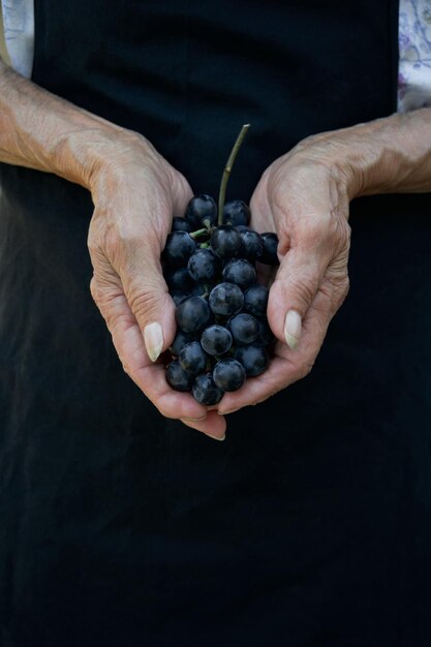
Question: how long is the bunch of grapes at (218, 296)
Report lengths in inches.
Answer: 6.9 in

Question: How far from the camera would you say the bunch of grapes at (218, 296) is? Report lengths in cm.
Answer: 63.0 cm

